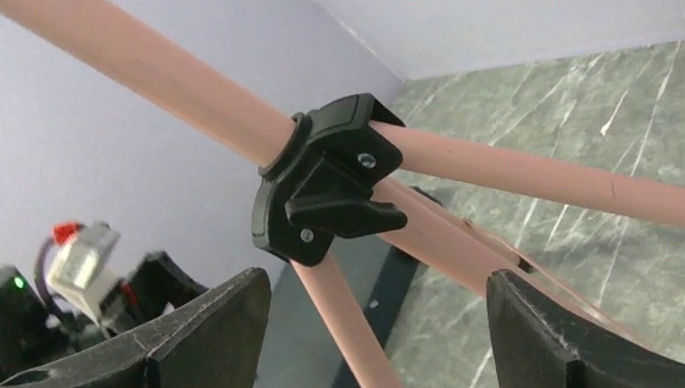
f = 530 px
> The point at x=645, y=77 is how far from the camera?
About 45.0 cm.
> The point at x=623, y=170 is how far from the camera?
About 41.7 cm.
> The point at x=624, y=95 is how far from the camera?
About 46.0 cm.
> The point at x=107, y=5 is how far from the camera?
About 16.2 cm.
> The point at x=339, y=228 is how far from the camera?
About 16.5 cm.
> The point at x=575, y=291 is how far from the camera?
About 40.0 cm.
